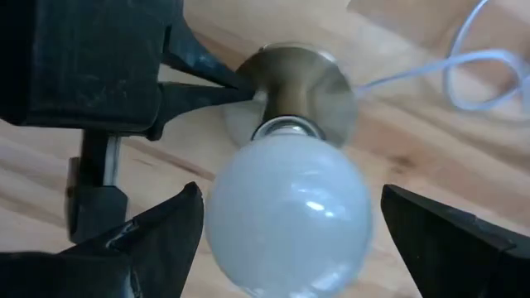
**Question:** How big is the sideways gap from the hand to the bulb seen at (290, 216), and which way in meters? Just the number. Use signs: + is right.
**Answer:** -0.004

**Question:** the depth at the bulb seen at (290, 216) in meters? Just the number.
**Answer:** 0.086

